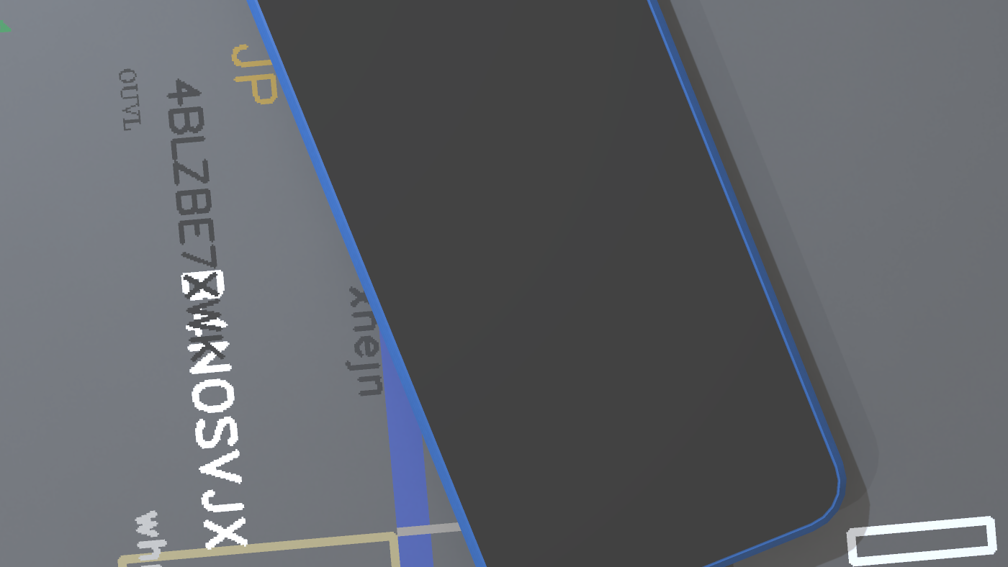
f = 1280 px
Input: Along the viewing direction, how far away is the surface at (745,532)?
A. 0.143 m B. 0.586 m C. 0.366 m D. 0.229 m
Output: D. 0.229 m
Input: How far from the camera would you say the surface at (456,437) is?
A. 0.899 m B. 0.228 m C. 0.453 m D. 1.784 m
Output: B. 0.228 m
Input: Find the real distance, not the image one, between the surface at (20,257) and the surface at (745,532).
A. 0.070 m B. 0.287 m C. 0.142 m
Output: C. 0.142 m
